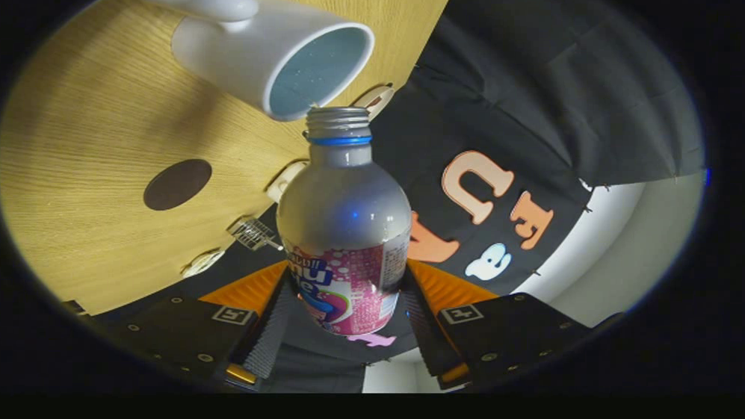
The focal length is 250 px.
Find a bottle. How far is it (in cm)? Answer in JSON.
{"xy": [344, 218], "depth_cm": 9.2}
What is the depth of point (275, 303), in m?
0.086
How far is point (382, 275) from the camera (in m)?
0.102
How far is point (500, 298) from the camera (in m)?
0.070
